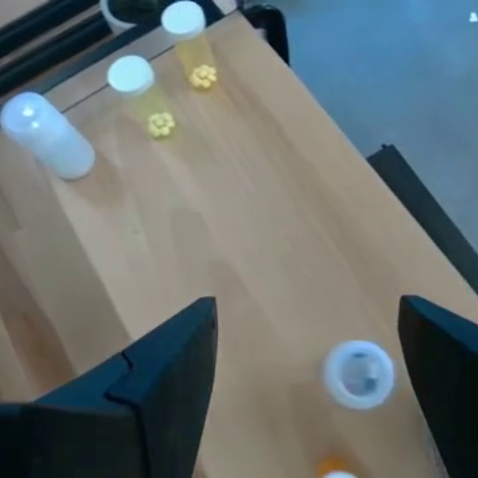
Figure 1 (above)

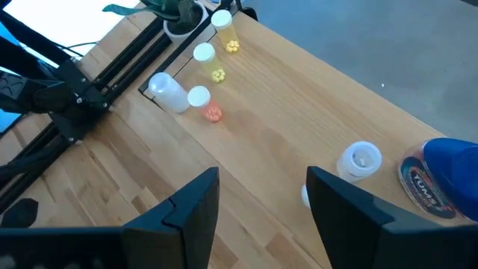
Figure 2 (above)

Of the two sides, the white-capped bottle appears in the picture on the left.
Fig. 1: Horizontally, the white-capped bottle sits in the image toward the right.
